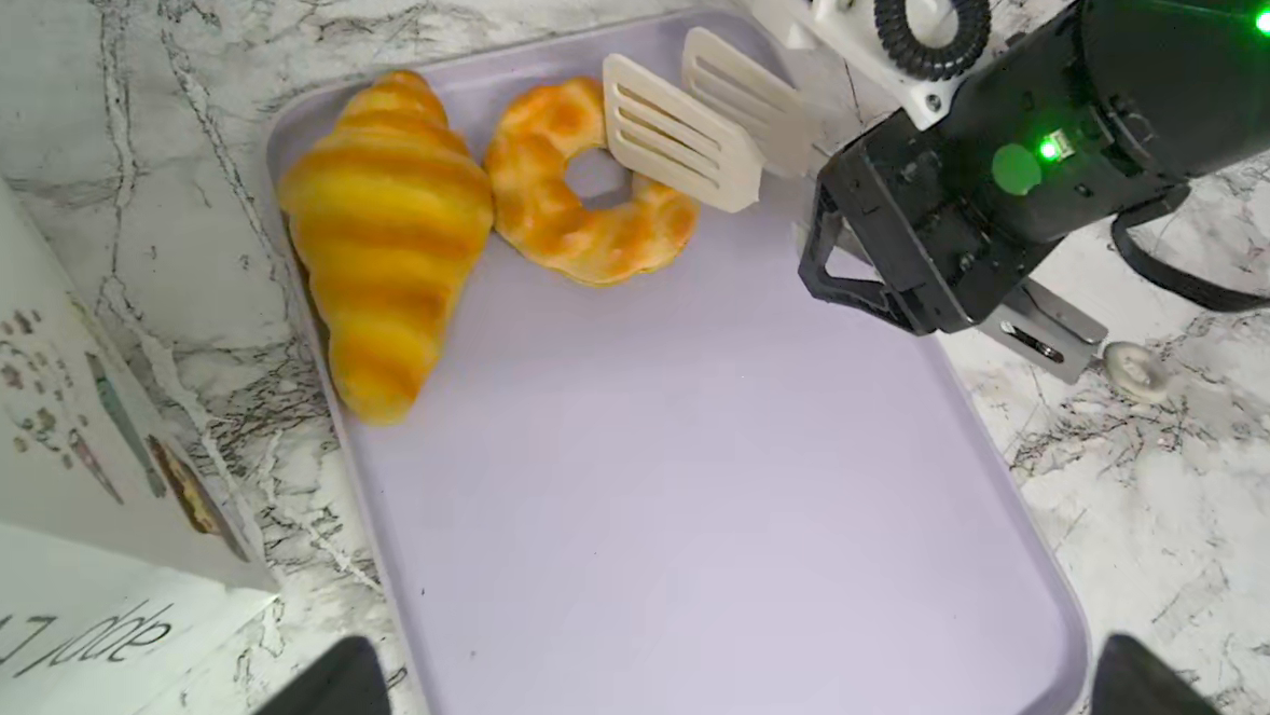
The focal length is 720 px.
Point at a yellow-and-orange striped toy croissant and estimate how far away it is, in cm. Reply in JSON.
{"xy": [388, 191], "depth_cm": 28.6}
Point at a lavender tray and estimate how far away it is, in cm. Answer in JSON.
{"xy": [747, 636], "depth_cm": 30.2}
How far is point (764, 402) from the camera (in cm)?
34.5
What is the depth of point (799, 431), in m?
0.344
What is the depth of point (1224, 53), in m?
0.163
